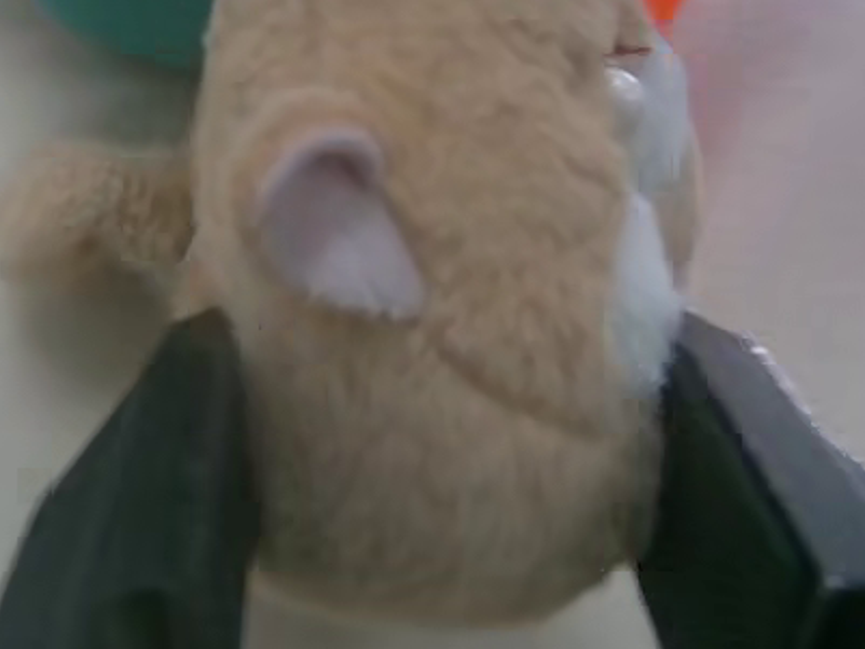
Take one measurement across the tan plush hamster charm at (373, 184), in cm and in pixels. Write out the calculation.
Actual size ≈ 6.7 cm
Edges: (216, 1), (653, 510)
Size in pixels = √((653 − 216)² + (510 − 1)²) = 671 px
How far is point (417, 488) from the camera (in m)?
0.07
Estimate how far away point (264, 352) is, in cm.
7.9
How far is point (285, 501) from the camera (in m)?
0.08
